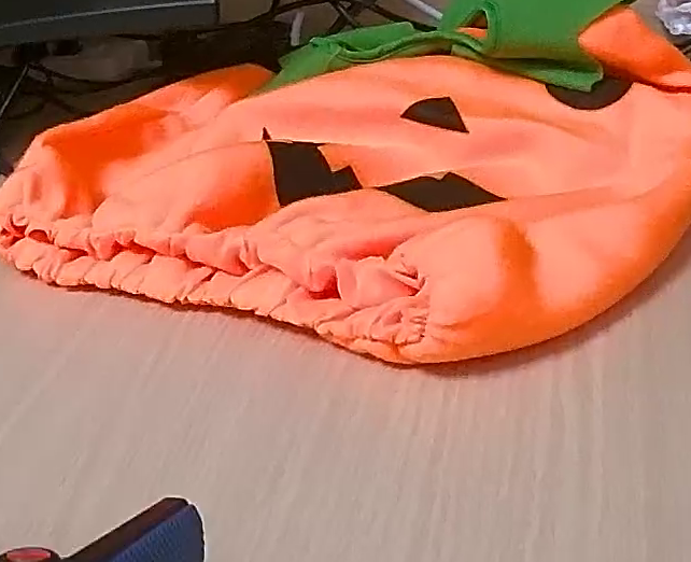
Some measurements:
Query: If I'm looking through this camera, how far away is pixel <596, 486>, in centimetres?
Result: 25.3 centimetres
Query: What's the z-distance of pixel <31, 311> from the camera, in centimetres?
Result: 38.4 centimetres
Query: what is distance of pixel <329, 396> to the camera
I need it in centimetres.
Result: 31.0 centimetres
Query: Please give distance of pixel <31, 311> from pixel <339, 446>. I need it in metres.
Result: 0.190 metres
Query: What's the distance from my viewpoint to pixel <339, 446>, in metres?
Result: 0.285 metres
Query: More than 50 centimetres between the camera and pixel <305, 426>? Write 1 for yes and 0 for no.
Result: 0
